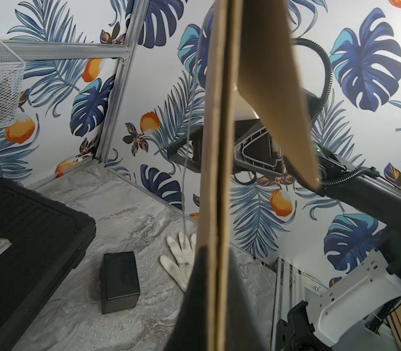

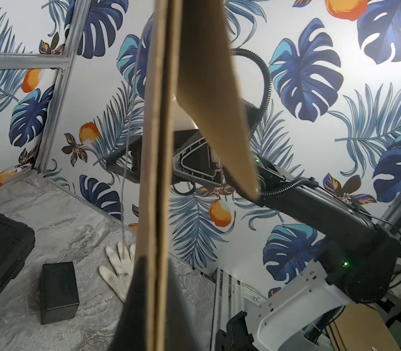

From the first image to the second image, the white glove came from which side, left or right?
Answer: Right
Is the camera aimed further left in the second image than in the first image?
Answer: No
